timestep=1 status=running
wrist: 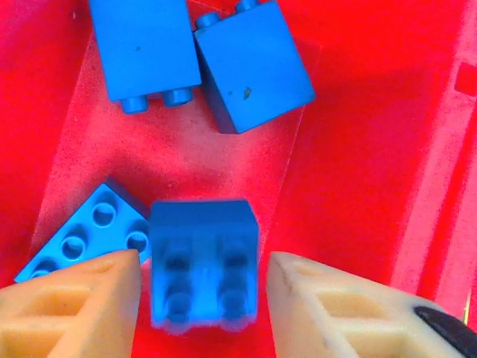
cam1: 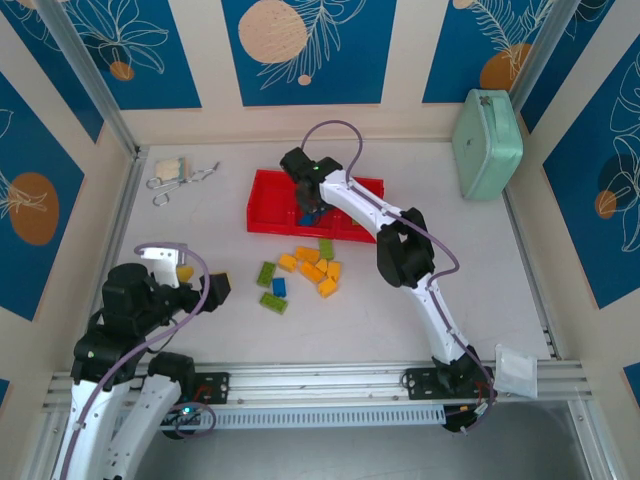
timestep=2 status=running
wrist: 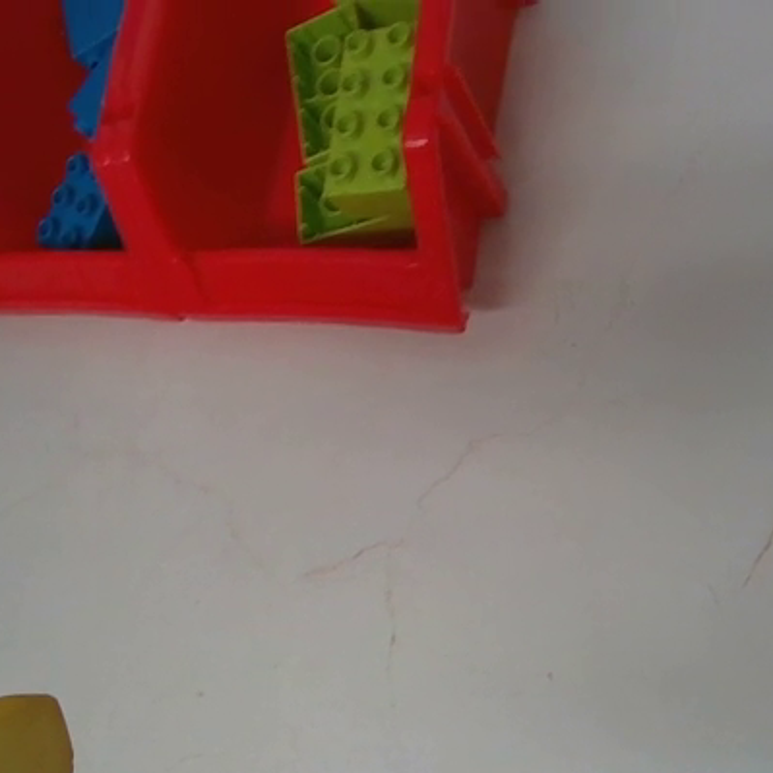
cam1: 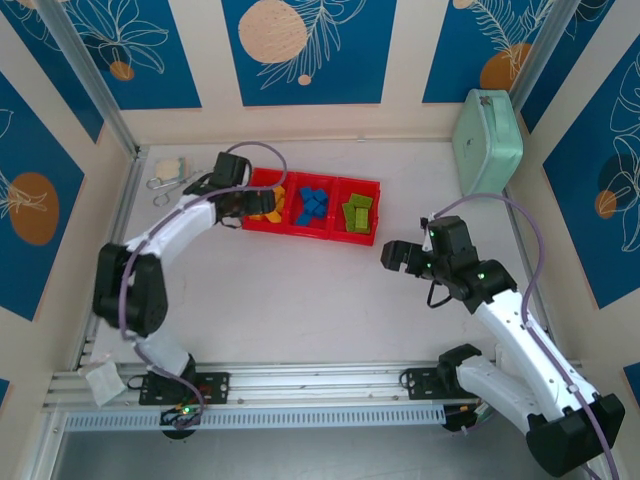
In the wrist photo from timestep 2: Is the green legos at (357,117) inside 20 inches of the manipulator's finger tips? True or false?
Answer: true
